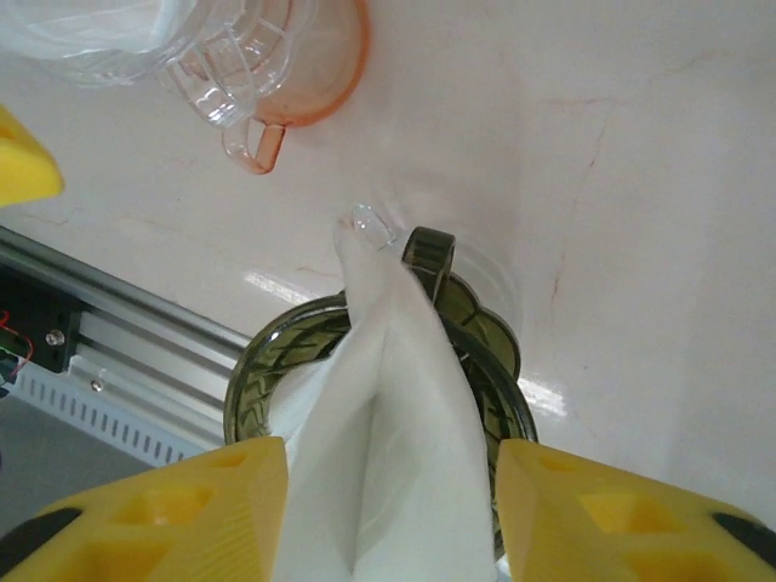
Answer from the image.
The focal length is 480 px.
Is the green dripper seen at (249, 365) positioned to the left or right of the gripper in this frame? Left.
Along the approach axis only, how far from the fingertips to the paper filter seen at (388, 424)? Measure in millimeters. Roughly 31 mm.
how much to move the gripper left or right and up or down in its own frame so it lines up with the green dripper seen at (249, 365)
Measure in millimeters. Left by 47 mm, down by 20 mm.
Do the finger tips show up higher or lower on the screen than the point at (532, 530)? Higher.
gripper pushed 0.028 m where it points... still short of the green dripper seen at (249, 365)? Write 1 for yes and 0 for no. 1
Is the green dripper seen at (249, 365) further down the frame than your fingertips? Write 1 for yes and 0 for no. 0.
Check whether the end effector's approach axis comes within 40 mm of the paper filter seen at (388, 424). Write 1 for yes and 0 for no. 1
